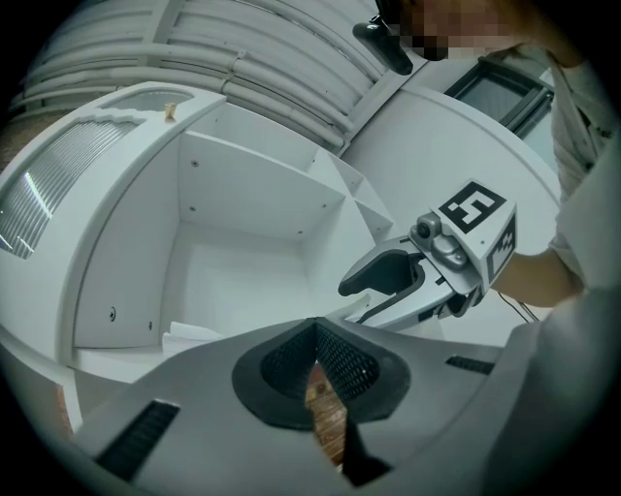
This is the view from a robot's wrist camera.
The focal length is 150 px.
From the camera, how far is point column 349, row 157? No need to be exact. Depth: 49 in.
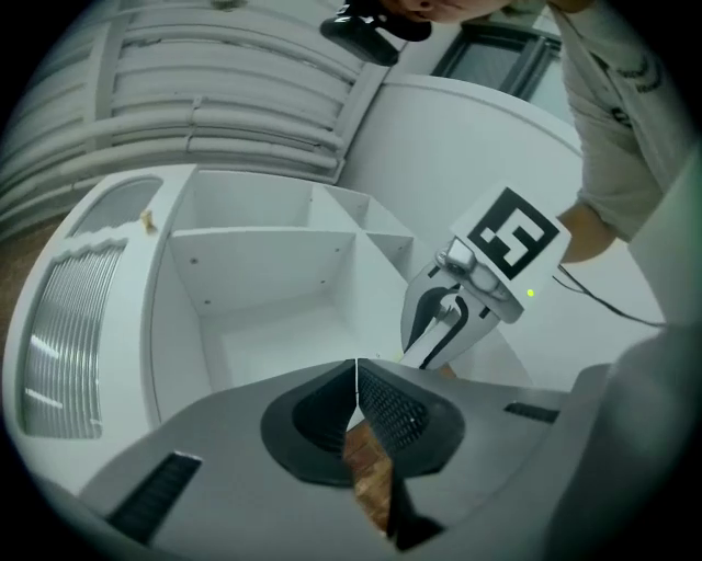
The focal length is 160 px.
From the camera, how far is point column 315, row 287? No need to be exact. Depth: 19 in.
